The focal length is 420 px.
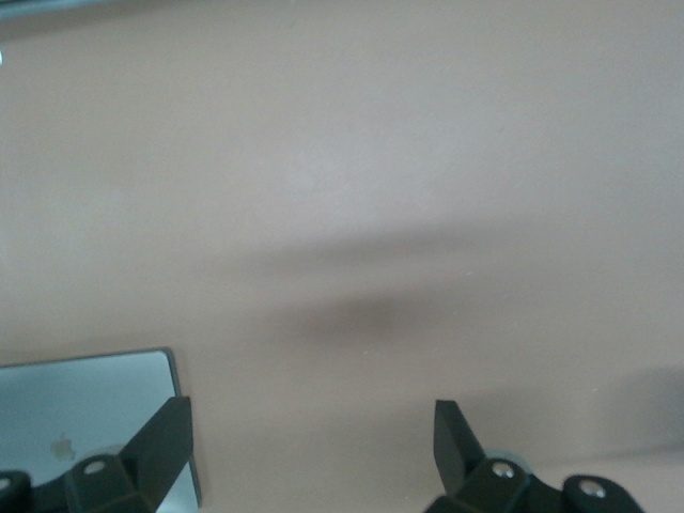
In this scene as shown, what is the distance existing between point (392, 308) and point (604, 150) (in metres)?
0.287

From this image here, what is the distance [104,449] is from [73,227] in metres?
0.270

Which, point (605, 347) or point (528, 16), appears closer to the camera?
point (528, 16)

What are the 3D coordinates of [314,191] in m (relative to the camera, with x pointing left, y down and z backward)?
(0.033, -0.074, -0.460)

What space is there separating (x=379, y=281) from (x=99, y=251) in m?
0.326

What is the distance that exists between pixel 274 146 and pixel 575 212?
34.0cm

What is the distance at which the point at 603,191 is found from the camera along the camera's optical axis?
1.474ft

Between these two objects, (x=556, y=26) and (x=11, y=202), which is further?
(x=11, y=202)

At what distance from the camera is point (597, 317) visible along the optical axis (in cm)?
46.7

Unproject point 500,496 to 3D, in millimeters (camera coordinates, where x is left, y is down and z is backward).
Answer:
(-36, 55, -94)

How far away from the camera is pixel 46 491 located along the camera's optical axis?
4.04 inches

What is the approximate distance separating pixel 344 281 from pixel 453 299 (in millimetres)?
125

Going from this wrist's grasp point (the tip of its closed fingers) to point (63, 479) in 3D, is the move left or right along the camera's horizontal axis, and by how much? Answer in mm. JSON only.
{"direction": "left", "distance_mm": 61}

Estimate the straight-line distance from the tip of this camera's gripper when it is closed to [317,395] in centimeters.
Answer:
34.1

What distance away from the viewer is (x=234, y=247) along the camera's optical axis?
1.543ft

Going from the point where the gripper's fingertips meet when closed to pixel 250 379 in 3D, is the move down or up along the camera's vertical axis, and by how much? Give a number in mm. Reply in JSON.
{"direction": "down", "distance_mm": 84}

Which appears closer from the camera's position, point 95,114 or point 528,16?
point 528,16

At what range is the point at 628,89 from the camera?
43.5cm

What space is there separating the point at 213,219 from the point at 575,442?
0.498 metres

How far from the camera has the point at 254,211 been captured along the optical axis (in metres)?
0.465

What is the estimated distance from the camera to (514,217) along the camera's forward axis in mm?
456

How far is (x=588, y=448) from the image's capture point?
1.595 feet

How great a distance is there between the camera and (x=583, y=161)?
44.6cm

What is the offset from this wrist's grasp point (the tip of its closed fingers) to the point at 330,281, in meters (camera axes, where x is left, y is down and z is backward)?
(0.005, -0.033, -0.307)

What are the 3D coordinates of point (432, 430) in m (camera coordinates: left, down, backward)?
(-0.104, 0.204, -0.489)
